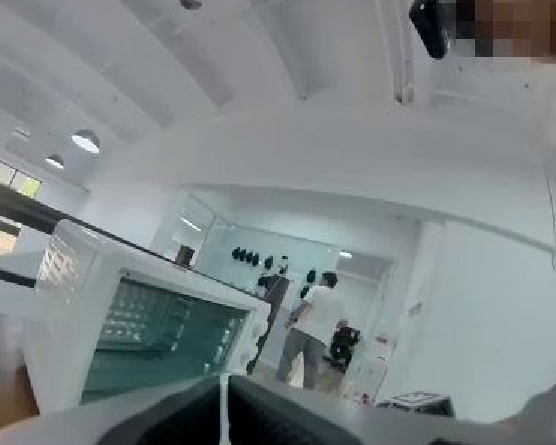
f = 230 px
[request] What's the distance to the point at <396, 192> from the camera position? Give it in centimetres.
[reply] Approx. 198.6 cm.
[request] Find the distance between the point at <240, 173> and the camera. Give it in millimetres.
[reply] Approx. 2756 mm.
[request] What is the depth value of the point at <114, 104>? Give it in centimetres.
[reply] Approx. 345.1 cm.
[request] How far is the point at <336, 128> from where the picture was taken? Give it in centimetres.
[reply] Approx. 253.9 cm.
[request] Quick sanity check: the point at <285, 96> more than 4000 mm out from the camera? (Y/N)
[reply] N.
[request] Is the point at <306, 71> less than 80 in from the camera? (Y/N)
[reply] N.
